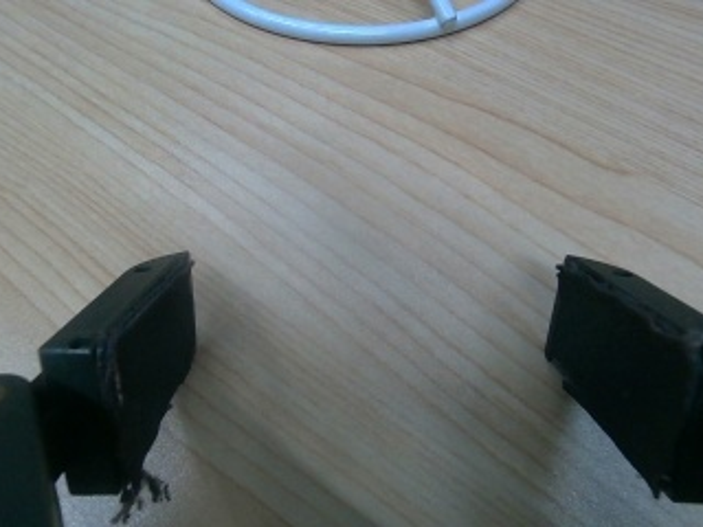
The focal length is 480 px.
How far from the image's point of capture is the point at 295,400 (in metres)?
0.101

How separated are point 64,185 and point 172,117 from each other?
0.115 ft

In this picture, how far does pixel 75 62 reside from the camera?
5.70 inches

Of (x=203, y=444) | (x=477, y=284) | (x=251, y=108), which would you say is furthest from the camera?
(x=251, y=108)

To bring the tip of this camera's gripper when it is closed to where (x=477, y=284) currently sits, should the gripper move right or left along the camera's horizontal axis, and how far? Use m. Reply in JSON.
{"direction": "right", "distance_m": 0.028}

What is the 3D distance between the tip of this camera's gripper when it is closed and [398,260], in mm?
13

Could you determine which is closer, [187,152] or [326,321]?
[326,321]

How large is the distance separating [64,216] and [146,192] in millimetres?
21

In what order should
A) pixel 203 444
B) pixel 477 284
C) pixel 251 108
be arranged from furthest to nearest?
pixel 251 108
pixel 477 284
pixel 203 444

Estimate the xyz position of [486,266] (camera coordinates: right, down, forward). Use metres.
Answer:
(0.033, 0.001, 0.119)

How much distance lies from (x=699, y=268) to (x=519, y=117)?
0.060 m

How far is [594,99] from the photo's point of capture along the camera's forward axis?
5.74 inches

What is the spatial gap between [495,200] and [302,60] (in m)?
0.073

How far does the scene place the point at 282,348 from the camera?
106 mm

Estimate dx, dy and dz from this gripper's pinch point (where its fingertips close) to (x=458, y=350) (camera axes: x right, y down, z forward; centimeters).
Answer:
(2.1, 1.3, -0.4)

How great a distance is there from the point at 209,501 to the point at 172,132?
9.6cm

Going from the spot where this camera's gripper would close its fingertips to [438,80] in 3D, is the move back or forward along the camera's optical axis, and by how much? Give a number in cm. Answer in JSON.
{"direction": "forward", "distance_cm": 3.3}

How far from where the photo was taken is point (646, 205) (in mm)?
128

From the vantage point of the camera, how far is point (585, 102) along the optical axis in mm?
145

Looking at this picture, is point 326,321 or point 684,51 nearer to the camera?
point 326,321

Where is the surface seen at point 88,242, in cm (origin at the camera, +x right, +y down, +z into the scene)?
(-6.6, -0.5, 11.6)

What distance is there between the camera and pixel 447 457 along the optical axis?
98 millimetres

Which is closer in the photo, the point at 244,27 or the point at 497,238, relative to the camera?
the point at 497,238

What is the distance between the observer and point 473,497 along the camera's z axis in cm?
9.5

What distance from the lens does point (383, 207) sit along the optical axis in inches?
4.92

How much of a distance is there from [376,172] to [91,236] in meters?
0.076

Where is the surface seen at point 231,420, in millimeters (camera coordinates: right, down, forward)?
(-25, 33, 98)
